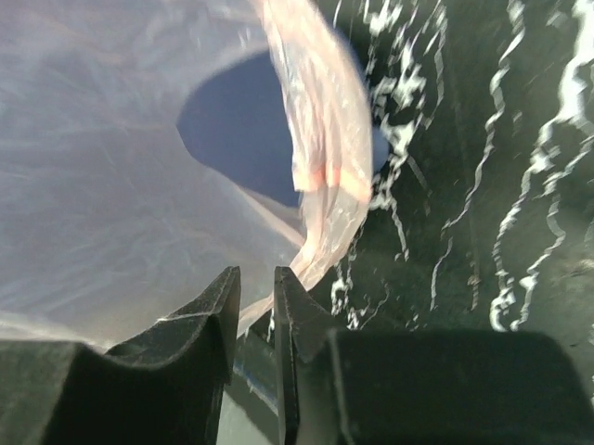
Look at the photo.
Could you check if point (180,319) is closer to the camera than 7.1 cm?
no
distance from camera to point (453,98)?
25.9 cm
how far is it point (180,319) to point (516,24)
24.1 cm
